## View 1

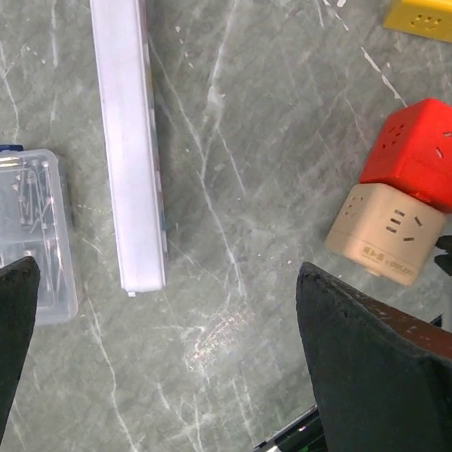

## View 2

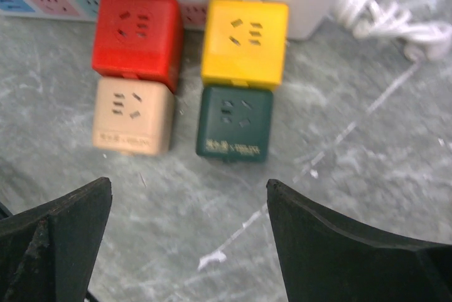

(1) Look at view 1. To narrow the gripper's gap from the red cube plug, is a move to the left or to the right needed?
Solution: Right
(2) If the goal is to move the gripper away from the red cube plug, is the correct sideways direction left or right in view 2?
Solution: Right
